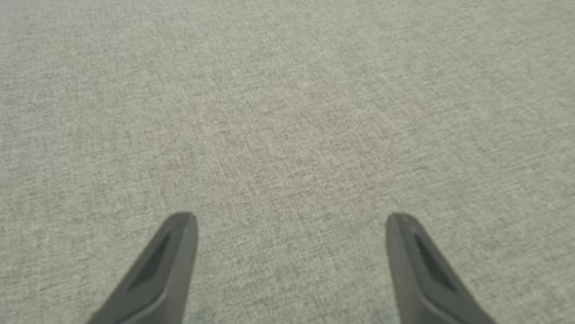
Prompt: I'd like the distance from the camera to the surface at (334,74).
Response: Its depth is about 8.1 inches.

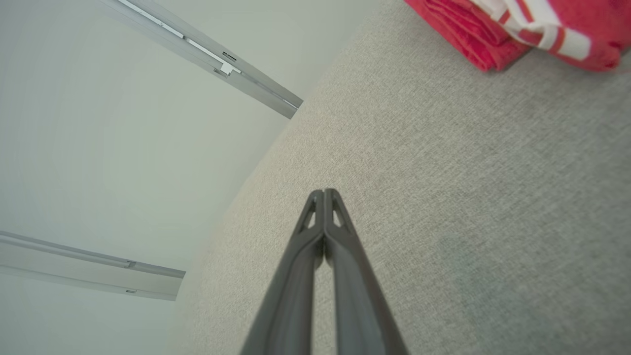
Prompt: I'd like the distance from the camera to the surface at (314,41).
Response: Its depth is about 25.2 inches.

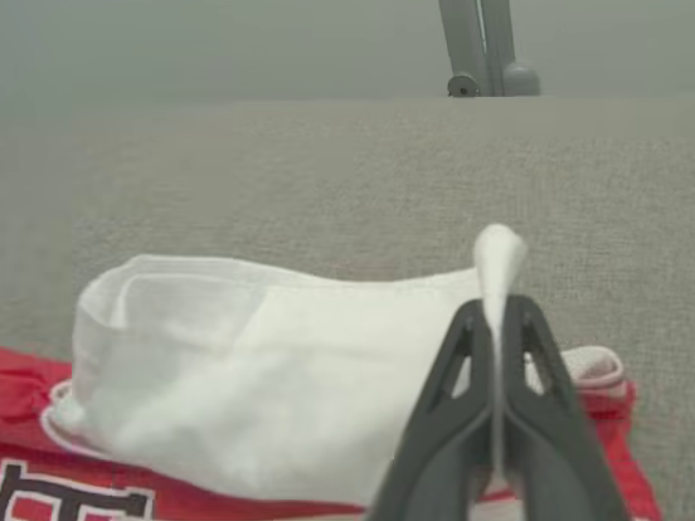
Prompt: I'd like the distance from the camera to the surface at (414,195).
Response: Its depth is about 11.4 inches.

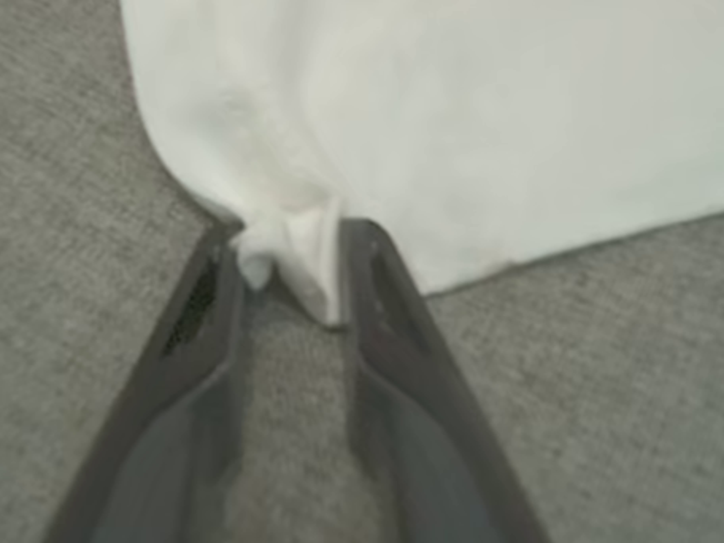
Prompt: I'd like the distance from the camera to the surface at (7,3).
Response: Its depth is about 5.1 inches.

